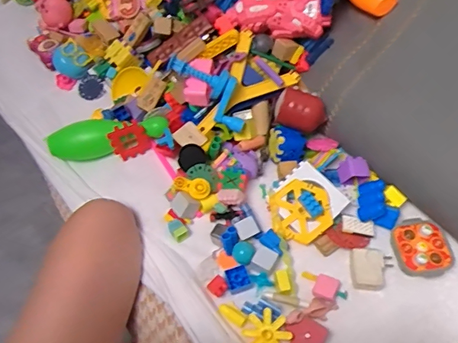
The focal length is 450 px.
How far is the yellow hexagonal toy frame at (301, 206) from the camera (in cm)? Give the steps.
Edges: (269, 211), (331, 211)
Physical size ≈ 9.6 cm
Size in pixels = 331 − 269 = 62 px
Distance from the camera = focal length × physical size / size in pixels = 450 × 9.6 / 62 = 69.7 cm
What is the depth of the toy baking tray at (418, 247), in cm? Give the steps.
Edges: (392, 247), (450, 247)
Physical size ≈ 8.7 cm
Size in pixels = 450 − 392 = 58 px
Distance from the camera = focal length × physical size / size in pixels = 450 × 8.7 / 58 = 67.5 cm
